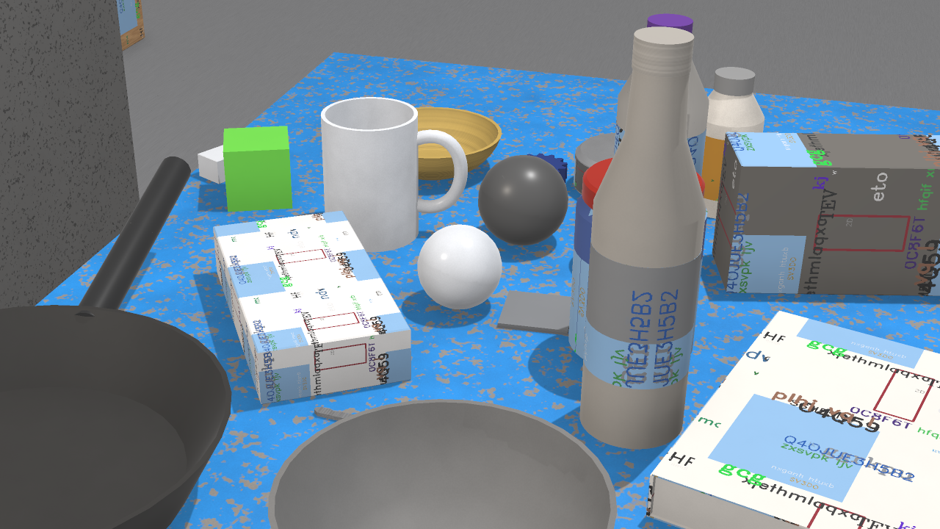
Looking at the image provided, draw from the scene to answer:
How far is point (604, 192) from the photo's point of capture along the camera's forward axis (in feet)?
2.19

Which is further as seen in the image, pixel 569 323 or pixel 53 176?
pixel 53 176

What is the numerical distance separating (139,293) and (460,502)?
326 mm

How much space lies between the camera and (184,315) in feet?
2.76

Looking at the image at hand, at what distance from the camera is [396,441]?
0.66 meters

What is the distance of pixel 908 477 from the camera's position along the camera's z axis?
648mm

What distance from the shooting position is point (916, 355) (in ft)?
2.48

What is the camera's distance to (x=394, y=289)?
877 millimetres

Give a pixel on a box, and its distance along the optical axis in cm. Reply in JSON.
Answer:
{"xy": [310, 307], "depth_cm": 77.8}

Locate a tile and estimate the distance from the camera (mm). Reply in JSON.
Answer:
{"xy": [536, 313], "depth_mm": 843}

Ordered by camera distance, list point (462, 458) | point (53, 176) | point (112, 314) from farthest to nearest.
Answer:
point (53, 176) > point (112, 314) > point (462, 458)

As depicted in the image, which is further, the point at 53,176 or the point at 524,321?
the point at 53,176

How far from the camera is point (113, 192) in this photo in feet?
4.76

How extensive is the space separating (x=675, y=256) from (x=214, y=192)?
481 millimetres

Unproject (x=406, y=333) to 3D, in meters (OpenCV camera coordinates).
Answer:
(-0.038, 0.041, 0.758)

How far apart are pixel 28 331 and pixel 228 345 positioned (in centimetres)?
12.2

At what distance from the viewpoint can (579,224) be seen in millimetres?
760

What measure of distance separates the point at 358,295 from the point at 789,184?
0.971 ft

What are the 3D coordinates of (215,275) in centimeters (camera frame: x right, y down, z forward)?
(-18.0, 0.8, 89.3)
